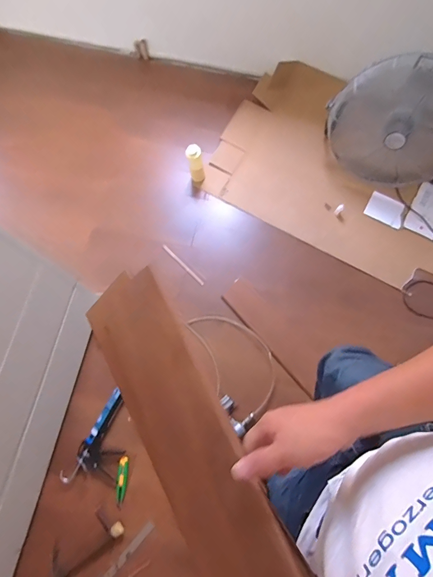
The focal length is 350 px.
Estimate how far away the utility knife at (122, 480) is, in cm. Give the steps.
Opposite edges: (125, 455), (118, 506)
Physical span parallel to the image plane ≈ 19.5 cm
Span in the image = √((125 - 118)² + (506 - 455)²) = 51 px
Distance = focal length · physical span / span in the image = 350 · 19.5 / 51 = 133.8 cm
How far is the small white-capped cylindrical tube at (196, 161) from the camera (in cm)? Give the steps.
Opposite edges: (191, 144), (200, 183)
Physical span parallel to the image plane ≈ 17.9 cm
Span in the image = √((200 - 191)² + (183 - 144)²) = 40 px
Distance = focal length · physical span / span in the image = 350 · 17.9 / 40 = 156.6 cm
